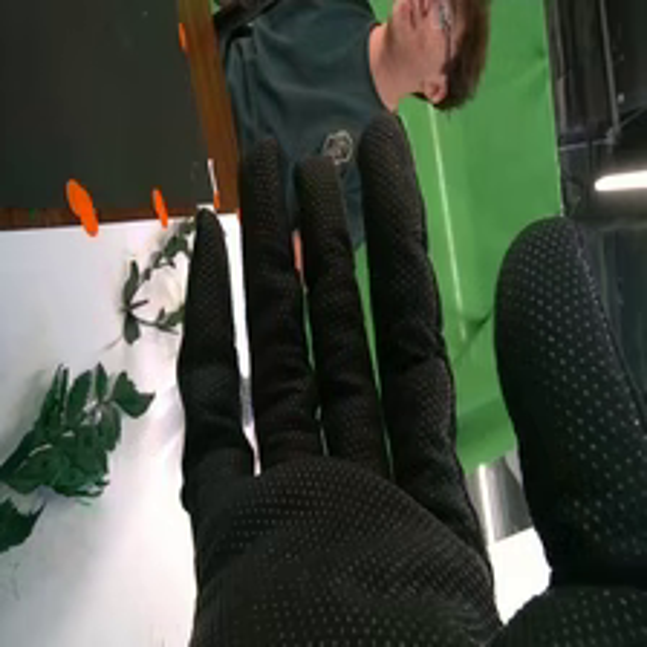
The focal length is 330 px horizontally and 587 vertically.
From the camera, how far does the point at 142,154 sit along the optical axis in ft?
0.890

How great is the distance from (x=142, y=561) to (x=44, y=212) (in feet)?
0.421

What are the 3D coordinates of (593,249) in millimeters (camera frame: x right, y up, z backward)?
(1941, 293, -2350)

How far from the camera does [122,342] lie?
217mm

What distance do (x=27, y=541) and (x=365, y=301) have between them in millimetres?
1298

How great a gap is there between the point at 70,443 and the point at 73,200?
0.085 meters

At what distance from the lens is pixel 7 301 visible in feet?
0.500

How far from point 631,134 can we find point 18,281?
9.137 ft

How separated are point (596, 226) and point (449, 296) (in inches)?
63.81

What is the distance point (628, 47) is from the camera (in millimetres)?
1951

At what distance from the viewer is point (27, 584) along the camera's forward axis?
0.469 feet

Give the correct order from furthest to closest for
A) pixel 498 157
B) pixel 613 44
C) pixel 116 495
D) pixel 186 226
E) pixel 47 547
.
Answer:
pixel 613 44
pixel 498 157
pixel 186 226
pixel 116 495
pixel 47 547

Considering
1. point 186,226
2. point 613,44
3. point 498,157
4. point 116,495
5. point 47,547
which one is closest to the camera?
point 47,547

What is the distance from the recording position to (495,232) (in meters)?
1.369

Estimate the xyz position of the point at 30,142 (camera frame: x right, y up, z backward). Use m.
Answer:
(-0.162, 0.055, -0.177)

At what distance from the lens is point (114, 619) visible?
0.180 meters

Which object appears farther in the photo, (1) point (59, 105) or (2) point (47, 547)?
(1) point (59, 105)

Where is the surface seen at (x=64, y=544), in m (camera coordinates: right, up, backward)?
(-0.130, -0.062, -0.161)

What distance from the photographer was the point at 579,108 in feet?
7.363

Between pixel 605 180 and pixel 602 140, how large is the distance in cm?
20.7

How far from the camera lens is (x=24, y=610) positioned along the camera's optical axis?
0.461ft

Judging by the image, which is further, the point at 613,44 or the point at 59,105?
the point at 613,44

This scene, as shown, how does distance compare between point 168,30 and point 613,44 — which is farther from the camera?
point 613,44
